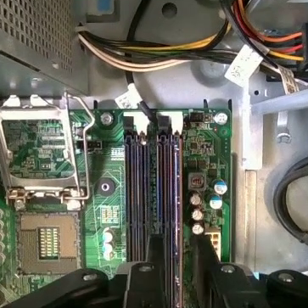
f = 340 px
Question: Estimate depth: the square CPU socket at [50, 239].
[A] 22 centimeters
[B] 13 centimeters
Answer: [A]

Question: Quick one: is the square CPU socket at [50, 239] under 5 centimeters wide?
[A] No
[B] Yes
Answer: [B]

